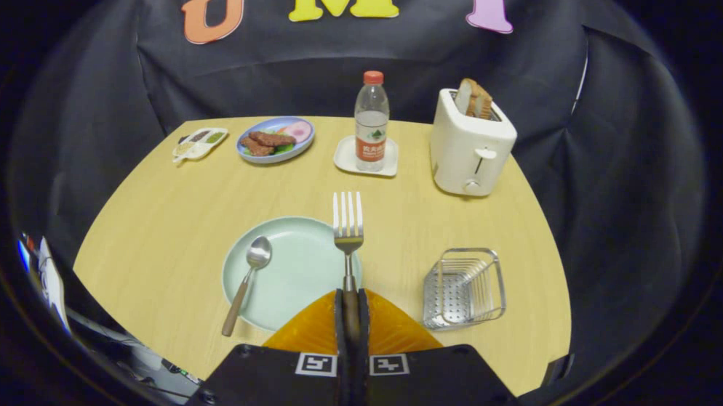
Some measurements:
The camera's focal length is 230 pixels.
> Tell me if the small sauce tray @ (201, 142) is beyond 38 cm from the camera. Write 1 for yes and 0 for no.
1
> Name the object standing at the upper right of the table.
It is a white toaster with bread in it.
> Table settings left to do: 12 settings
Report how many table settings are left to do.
12 settings
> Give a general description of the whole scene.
A light wooden table is set with plates, food, a bottle, a toaster, a wire basket and cutlery. A gripper at the bottom holds a fork upright over the table. Dark fabric hangs behind, with colourful letters along the top.
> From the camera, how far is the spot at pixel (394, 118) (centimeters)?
It's 75.5 cm away.
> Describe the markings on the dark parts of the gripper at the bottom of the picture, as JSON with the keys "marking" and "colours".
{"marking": "square, code-like tags", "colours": ["black", "white"]}
